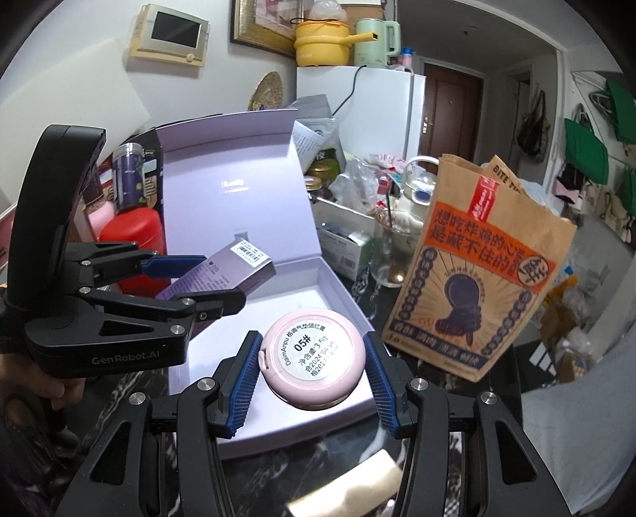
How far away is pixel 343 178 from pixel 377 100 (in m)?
0.590

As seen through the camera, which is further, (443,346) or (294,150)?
(294,150)

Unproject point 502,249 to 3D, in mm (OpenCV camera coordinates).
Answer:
(168, -20, 169)

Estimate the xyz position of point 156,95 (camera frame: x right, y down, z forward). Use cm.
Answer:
(-35.7, -40.3, 36.3)

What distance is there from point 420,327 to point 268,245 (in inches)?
8.98

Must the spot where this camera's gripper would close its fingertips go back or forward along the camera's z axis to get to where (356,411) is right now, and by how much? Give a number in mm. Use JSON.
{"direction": "forward", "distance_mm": 72}

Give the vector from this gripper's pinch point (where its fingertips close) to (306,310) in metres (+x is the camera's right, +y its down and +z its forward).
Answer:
(-0.004, -0.018, -0.013)

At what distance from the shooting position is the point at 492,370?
0.258m

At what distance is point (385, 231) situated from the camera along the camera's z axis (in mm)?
384

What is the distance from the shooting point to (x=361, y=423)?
0.222 meters

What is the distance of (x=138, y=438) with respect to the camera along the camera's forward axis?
0.045m

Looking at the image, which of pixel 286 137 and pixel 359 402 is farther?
pixel 286 137

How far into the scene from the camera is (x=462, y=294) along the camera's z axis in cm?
21.4

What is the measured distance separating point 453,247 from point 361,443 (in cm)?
21.4

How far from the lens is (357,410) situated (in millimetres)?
202

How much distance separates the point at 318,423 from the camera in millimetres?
187

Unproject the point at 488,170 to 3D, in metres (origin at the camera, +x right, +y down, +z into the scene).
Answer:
(0.173, -0.100, 0.181)

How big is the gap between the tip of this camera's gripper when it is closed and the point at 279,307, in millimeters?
228

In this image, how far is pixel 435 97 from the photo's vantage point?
97.91 inches

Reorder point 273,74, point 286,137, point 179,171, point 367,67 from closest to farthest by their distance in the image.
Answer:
point 179,171 → point 286,137 → point 273,74 → point 367,67

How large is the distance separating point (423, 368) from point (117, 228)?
443mm

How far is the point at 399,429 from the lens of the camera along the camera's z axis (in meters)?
0.061

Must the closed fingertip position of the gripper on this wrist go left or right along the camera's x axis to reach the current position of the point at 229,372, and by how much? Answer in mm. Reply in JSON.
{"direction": "left", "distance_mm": 32}

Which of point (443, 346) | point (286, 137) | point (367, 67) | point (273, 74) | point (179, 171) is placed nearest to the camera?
point (443, 346)

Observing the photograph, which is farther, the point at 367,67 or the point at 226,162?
the point at 367,67

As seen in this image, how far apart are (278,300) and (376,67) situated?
2.991 feet

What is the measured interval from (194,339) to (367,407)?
0.773 ft
